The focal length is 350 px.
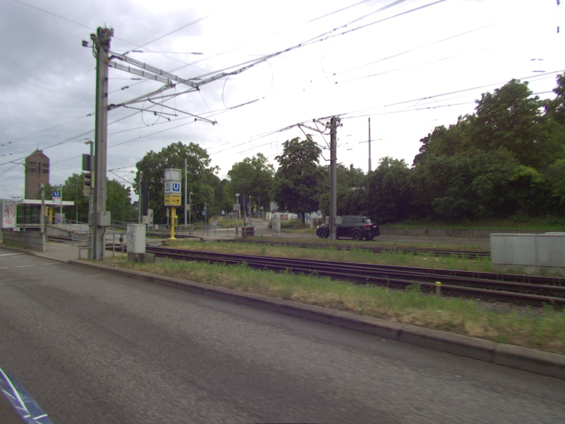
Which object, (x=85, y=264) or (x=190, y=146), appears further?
(x=190, y=146)

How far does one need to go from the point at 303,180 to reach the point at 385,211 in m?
14.5

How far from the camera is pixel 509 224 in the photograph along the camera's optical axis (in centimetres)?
2488

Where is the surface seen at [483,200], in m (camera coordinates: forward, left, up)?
(26.07, -15.14, 0.81)

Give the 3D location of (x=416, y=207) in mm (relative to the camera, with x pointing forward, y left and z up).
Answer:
(31428, -12078, 364)

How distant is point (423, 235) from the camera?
27.4 meters

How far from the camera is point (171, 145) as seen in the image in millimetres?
65263

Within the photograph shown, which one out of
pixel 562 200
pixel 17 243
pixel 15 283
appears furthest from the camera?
pixel 562 200

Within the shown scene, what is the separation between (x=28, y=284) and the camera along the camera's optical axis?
8.18 m

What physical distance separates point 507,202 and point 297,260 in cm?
2131

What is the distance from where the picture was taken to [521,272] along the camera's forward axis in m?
9.63

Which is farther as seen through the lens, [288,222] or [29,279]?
[288,222]

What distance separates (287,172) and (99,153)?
34.5 metres

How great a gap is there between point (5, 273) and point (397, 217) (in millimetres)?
28257

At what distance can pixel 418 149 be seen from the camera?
55400mm

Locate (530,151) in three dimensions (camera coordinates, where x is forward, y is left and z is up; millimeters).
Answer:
(30505, -21895, 5189)

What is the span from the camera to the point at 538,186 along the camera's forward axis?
2446 cm

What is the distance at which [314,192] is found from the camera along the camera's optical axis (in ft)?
142

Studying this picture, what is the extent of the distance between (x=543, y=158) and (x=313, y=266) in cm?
2950

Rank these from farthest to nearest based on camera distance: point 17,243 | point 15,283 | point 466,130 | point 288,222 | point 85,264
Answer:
1. point 288,222
2. point 466,130
3. point 17,243
4. point 85,264
5. point 15,283

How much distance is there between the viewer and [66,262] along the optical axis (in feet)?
40.5

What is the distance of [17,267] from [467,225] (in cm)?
2729

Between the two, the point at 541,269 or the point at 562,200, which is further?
the point at 562,200
